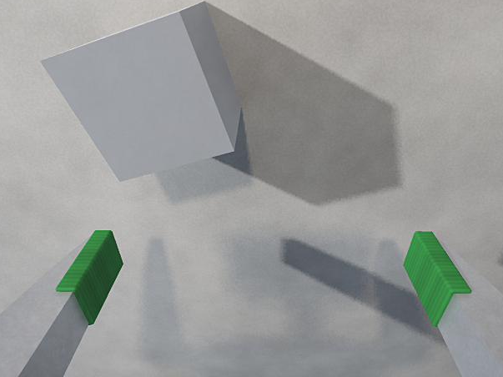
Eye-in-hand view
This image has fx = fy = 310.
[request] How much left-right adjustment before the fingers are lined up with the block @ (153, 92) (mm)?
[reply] Approximately 29 millimetres left.
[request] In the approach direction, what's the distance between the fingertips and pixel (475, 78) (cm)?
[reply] Roughly 3.8 centimetres ahead of the tips.
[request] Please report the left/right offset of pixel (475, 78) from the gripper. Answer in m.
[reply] Approximately 0.080 metres right.
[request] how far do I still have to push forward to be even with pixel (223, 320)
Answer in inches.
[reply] Around 1.5 inches forward.
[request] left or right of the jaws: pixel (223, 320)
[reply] Left for pixel (223, 320).
